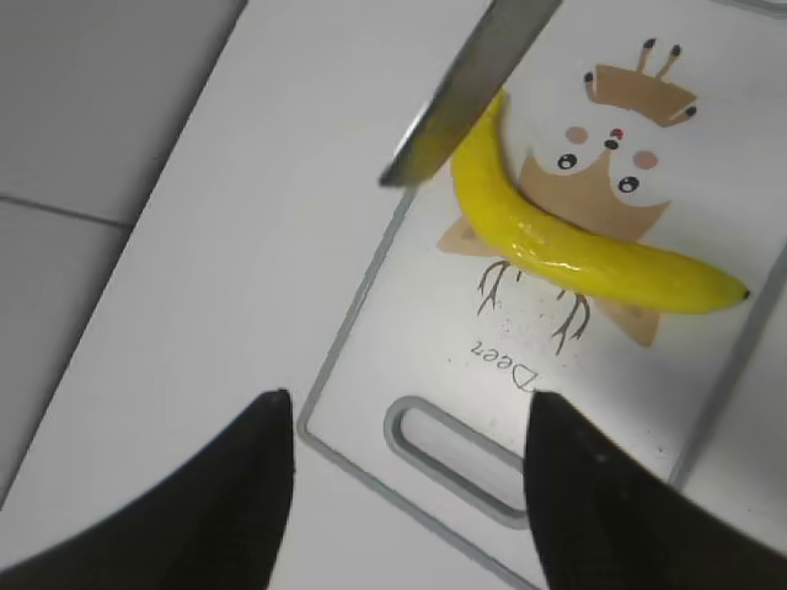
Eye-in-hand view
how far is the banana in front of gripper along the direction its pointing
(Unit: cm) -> Approx. 21.1 cm.
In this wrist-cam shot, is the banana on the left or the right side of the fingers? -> right
